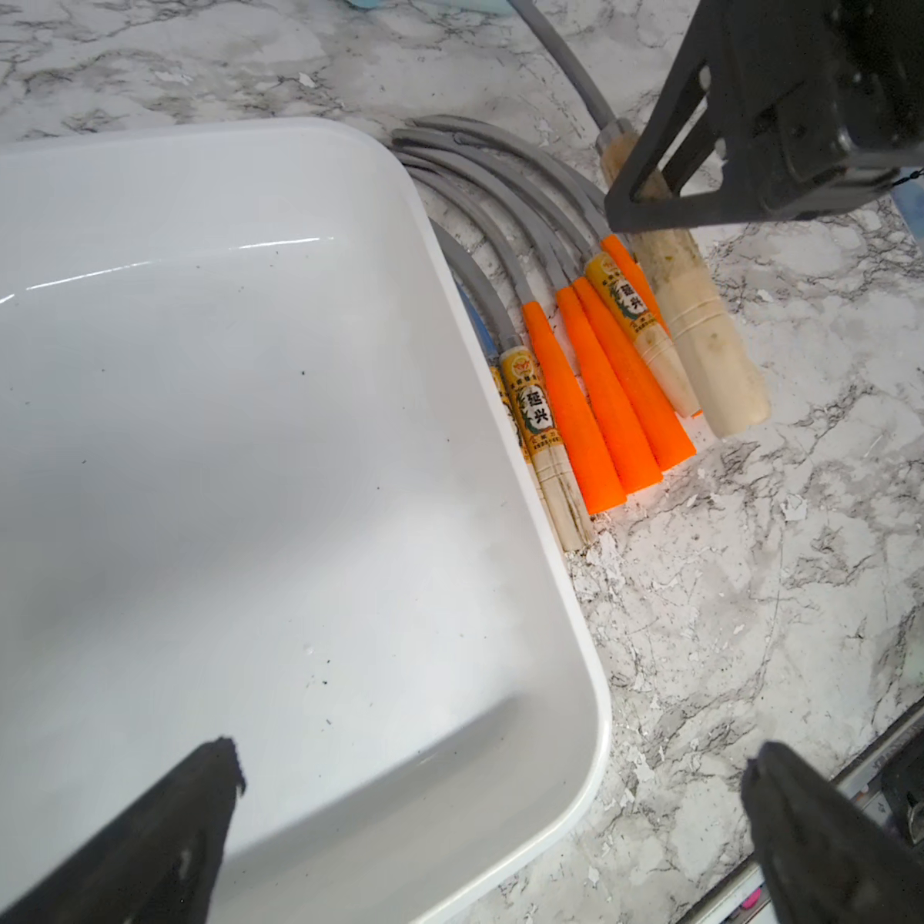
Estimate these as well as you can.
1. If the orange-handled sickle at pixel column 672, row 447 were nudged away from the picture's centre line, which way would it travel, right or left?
Right
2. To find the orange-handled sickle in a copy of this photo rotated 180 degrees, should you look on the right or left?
Left
